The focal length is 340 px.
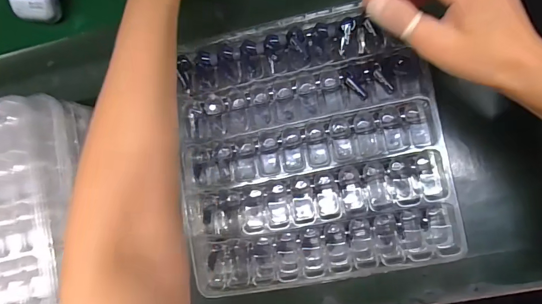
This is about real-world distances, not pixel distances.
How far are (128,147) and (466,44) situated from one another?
24.4 cm

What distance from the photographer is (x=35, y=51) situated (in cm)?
45.5

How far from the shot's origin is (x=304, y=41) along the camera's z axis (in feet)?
1.123

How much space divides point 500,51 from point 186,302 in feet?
0.896

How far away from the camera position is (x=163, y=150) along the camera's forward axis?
0.275 meters

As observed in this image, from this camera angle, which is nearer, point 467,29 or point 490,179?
point 467,29

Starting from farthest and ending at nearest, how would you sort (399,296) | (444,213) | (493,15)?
(399,296)
(444,213)
(493,15)

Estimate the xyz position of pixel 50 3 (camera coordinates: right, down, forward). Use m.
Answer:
(-0.268, -0.182, 0.443)

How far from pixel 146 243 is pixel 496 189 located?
0.325 m

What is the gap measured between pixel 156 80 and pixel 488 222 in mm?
341

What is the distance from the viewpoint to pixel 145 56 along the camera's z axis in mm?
275

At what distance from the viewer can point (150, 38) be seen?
0.916 feet

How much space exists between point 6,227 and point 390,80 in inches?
15.84

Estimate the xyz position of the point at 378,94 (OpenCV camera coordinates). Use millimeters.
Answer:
(103, -56, 324)

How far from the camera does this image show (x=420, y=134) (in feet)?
1.047

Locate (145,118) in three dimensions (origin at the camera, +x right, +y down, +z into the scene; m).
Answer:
(-0.094, -0.025, 0.267)

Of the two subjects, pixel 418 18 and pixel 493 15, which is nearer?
pixel 493 15

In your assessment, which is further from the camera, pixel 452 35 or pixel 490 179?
pixel 490 179

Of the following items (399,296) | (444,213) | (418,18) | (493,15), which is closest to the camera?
(493,15)

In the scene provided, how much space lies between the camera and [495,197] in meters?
0.332

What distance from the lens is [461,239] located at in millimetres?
291

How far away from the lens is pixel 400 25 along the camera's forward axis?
23.8 cm

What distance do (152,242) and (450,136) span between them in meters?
0.303
